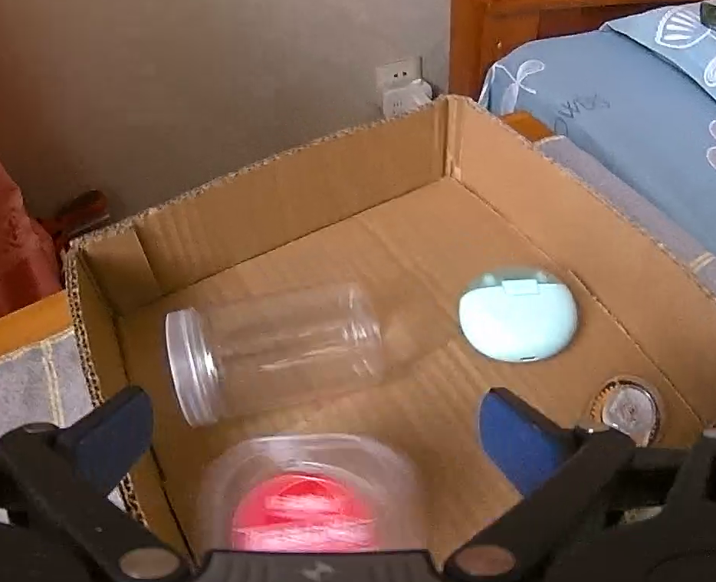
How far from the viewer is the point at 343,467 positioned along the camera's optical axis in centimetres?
24.4

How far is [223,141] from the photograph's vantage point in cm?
90.0

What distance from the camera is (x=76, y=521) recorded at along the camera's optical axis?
0.067 meters

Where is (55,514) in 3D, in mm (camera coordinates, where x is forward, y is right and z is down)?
(69, -42, 32)

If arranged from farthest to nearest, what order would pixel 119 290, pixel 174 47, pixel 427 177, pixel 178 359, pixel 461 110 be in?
pixel 174 47 → pixel 427 177 → pixel 461 110 → pixel 119 290 → pixel 178 359

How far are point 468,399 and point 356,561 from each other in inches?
8.53

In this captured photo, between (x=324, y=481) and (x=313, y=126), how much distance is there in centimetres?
82.7

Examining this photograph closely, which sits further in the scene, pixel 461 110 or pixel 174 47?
pixel 174 47

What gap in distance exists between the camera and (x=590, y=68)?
696 millimetres

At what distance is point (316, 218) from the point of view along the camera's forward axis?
35.0 centimetres

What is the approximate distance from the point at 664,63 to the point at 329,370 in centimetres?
73.9

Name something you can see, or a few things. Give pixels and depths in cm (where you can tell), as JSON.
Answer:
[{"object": "clear jar", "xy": [274, 351]}, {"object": "cardboard box", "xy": [293, 175], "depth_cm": 32.0}]

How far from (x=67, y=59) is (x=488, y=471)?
75.9 cm

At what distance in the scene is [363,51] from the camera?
0.888m

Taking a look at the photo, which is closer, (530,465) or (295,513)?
(530,465)

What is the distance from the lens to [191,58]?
0.773 m

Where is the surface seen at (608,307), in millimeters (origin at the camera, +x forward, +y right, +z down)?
(294, 138, 11)

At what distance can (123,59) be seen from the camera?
726mm
